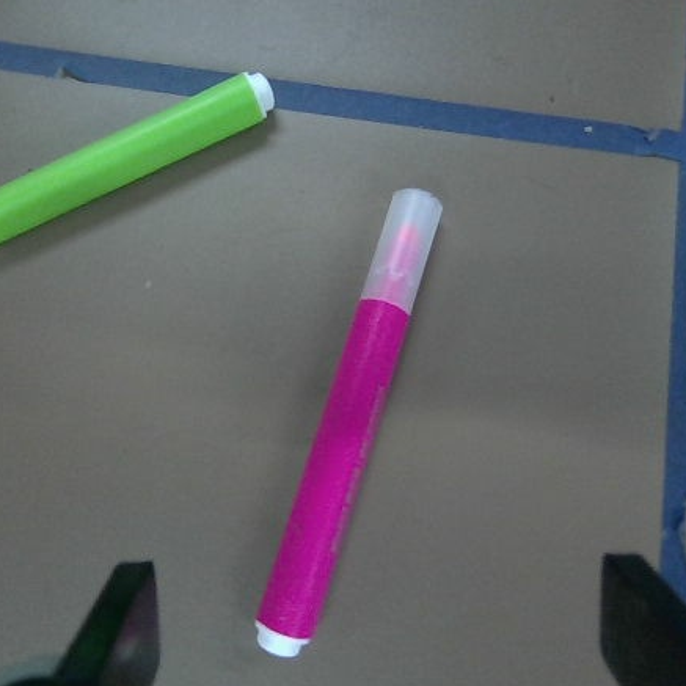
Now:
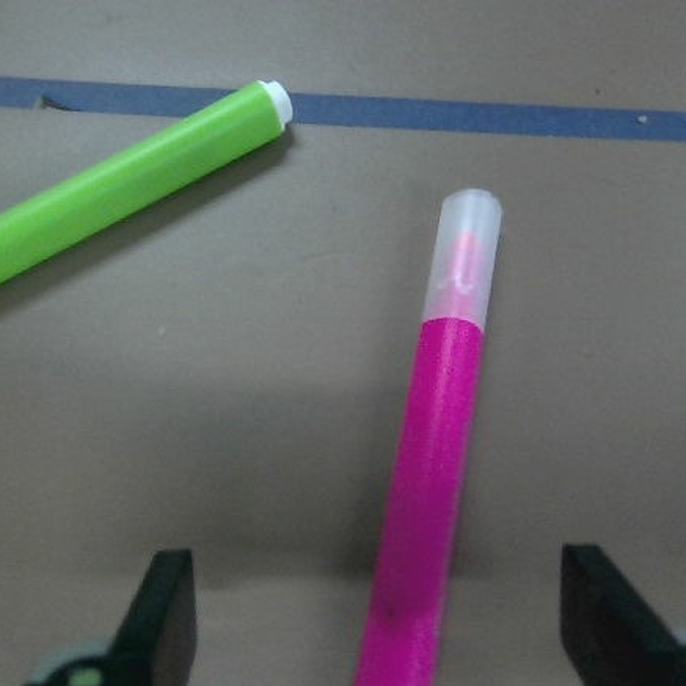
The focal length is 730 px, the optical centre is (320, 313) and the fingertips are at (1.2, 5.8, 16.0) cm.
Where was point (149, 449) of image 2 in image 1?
[130, 381]
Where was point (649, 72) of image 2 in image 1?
[602, 84]
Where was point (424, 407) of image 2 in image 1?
[349, 374]
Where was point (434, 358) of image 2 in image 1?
[362, 334]
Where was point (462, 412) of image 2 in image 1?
[379, 380]
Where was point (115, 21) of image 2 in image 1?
out of view
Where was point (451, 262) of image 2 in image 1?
[389, 252]
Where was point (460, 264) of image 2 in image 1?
[397, 254]
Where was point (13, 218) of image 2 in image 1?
[31, 183]
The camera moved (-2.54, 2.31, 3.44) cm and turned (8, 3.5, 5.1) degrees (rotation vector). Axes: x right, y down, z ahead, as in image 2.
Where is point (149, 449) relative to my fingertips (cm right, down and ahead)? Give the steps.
Same point in image 1: (130, 381)
Lens distortion: small
Without the rotation = (130, 381) rotated by (-8, -3.5, -5.1) degrees = (88, 508)
Parallax in x = 88 - 149 = -61 px
Pixels from centre = 88 - 320 = -232 px
Depth = (focal length × move right - pixels from centre × move ahead) / parallax = (730 × (-2.54) - (-232) × 3.44) / (-61) = (-1854.2 - (-798.08)) / (-61) = -1056.12 / (-61) = 17.3 cm
Right of the camera = (x - centre x) × depth / focal length = (149 - 320) × 17.3 / 730 = -4.1 cm
Down from the camera = (y - centre y) × depth / focal length = (449 - 313) × 17.3 / 730 = 3.2 cm
Offset = (right, down, depth) - fingertips = (-4.1, 3.2, 17.3) - (1.2, 5.8, 16.0) = (-5.3, -2.6, 1.3) cm
Would the fingertips close on that exact spot? no
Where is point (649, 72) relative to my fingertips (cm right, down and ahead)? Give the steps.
Same point in image 1: (602, 84)
Lens distortion: small
Without the rotation = (602, 84) rotated by (-8, -3.5, -5.1) degrees = (527, 175)
Parallax in x = 527 - 649 = -122 px
Pixels from centre = 527 - 320 = 207 px
Depth = (focal length × move right - pixels from centre × move ahead) / parallax = (730 × (-2.54) - 207 × 3.44) / (-122) = (-1854.2 - 712.08) / (-122) = -2566.28 / (-122) = 21.0 cm
Right of the camera = (x - centre x) × depth / focal length = (649 - 320) × 21.0 / 730 = 9.5 cm
Down from the camera = (y - centre y) × depth / focal length = (72 - 313) × 21.0 / 730 = -6.9 cm
Offset = (right, down, depth) - fingertips = (9.5, -6.9, 21.0) - (1.2, 5.8, 16.0) = (8.3, -12.7, 5.0) cm
Would the fingertips close on that exact spot? no
